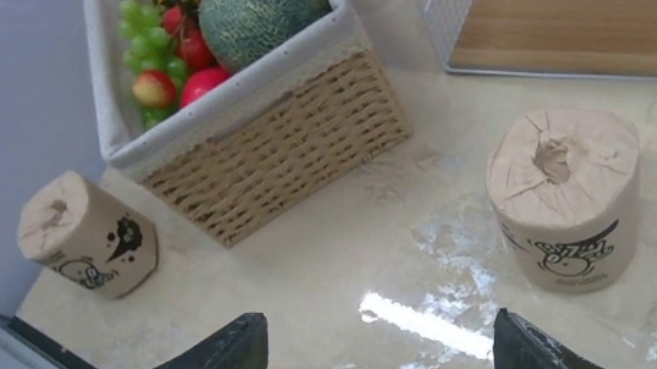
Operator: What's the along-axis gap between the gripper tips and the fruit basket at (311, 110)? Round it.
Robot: 14 inches
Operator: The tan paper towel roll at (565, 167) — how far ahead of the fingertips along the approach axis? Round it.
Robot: 9 inches
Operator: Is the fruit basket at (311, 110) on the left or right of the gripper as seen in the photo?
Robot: left
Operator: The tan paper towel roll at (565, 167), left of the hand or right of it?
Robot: right
